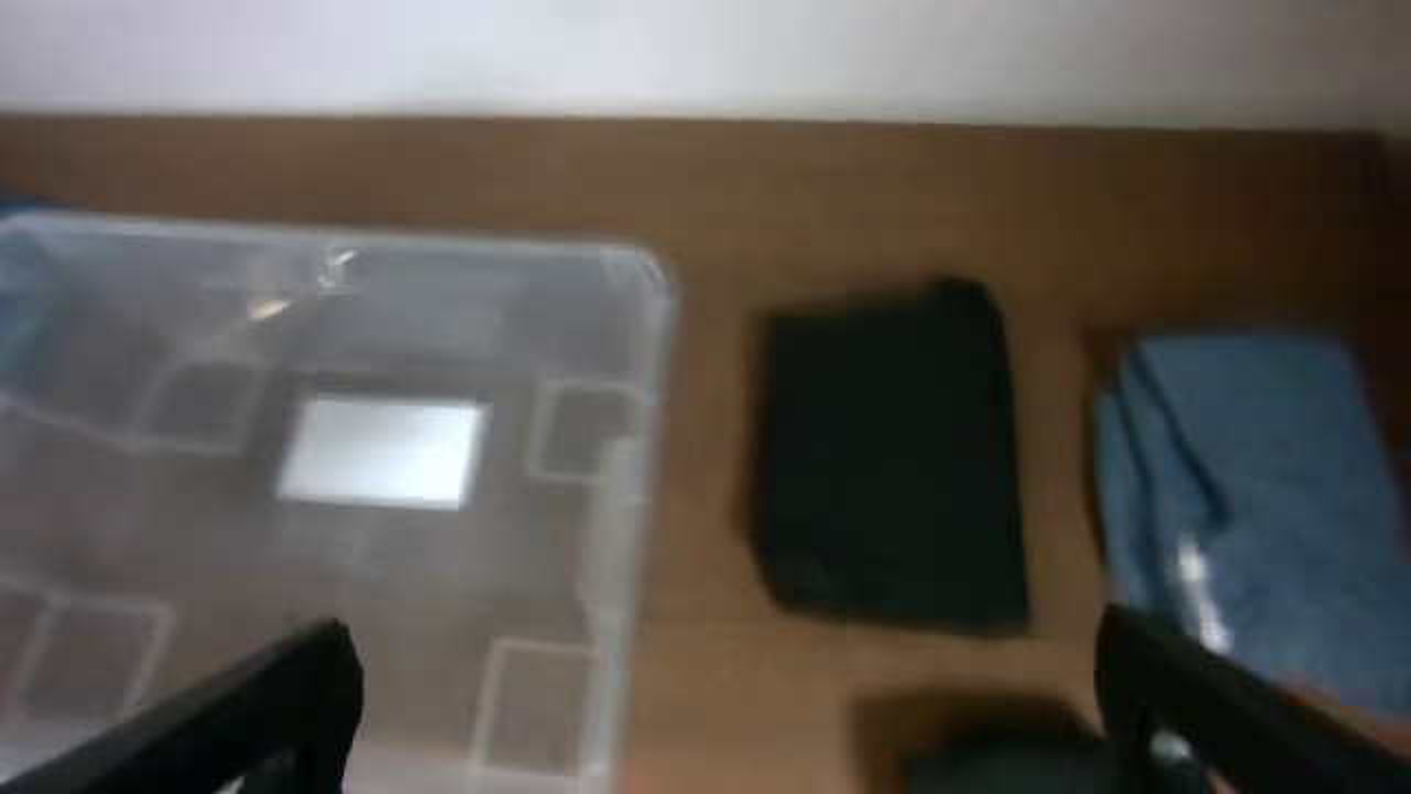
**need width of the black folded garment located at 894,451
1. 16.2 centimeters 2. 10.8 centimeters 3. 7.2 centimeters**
1. 16.2 centimeters

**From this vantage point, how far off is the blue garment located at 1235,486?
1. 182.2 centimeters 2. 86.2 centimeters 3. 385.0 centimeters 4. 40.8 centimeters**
4. 40.8 centimeters

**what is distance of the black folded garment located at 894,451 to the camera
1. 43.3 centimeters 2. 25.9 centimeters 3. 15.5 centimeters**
1. 43.3 centimeters

